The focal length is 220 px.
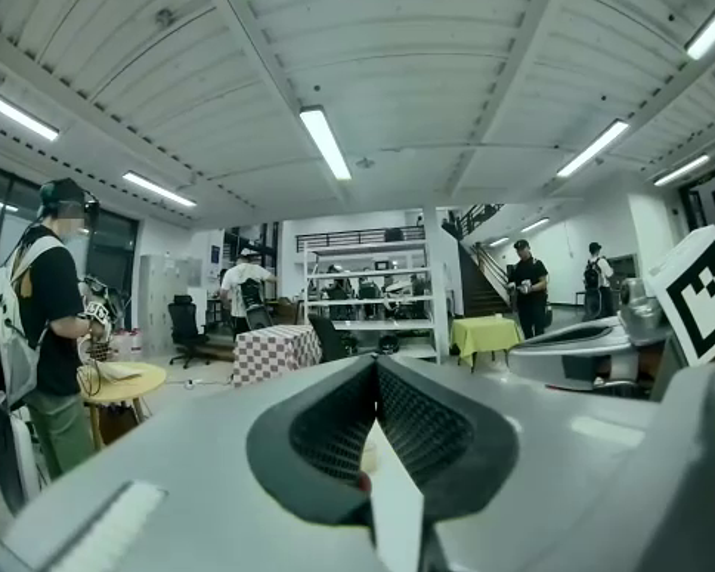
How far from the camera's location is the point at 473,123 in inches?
74.77

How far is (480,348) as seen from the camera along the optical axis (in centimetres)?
245.6

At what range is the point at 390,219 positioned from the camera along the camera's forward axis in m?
5.890

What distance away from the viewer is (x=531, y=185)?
325.4 centimetres

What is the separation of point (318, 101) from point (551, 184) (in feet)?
14.653

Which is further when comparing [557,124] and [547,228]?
[547,228]

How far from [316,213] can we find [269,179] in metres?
1.189

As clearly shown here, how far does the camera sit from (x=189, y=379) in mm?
2695

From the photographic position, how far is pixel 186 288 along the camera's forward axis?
422.6 centimetres

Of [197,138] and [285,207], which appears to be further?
[285,207]

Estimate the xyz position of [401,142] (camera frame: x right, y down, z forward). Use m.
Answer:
(0.517, -1.756, 2.349)

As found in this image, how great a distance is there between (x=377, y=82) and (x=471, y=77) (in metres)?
0.867

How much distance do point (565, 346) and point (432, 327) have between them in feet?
11.414

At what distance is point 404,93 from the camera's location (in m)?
1.581

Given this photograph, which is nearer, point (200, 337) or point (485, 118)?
point (485, 118)

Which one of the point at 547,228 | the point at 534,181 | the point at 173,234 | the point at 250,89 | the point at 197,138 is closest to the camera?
the point at 250,89

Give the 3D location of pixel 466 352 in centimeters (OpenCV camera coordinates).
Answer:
(127.8, 83.1, 248.6)

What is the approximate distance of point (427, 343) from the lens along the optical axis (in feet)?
12.350

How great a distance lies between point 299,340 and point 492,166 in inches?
141.61

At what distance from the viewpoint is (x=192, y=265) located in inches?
174.27

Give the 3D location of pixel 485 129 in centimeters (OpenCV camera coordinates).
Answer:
(138.2, -167.9, 181.7)

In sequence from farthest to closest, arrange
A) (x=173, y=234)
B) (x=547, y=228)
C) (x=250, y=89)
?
(x=547, y=228)
(x=173, y=234)
(x=250, y=89)

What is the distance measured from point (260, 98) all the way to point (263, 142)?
71.9 cm
